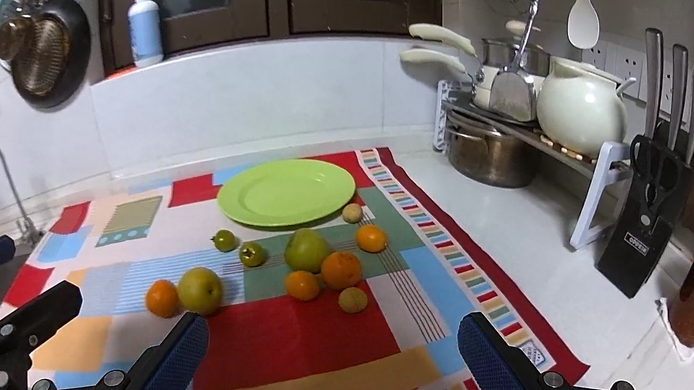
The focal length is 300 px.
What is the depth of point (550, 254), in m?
0.345
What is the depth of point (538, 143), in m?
0.365
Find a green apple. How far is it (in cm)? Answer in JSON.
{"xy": [199, 288], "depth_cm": 26.6}
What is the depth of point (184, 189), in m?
0.518
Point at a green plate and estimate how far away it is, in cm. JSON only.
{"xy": [278, 192], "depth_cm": 49.1}
